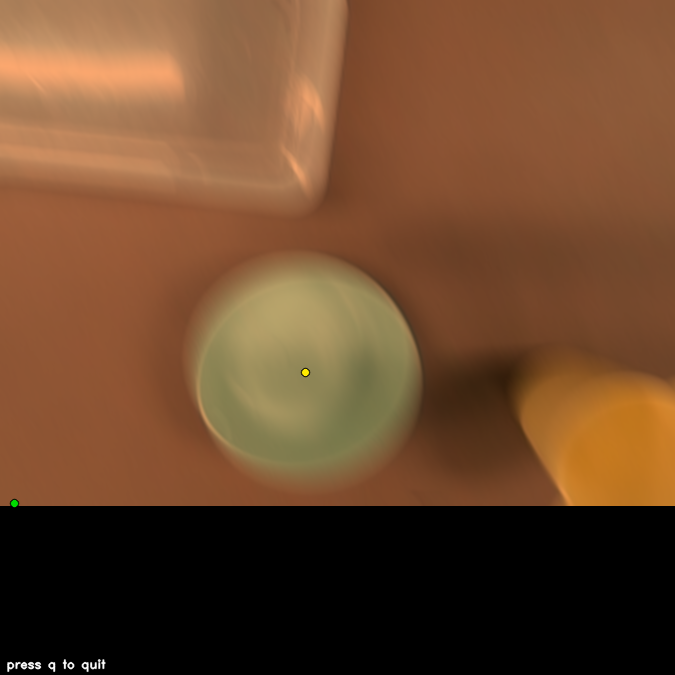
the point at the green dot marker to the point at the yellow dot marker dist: 19.6 cm
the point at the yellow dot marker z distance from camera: 43.2 cm
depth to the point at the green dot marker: 42.3 cm
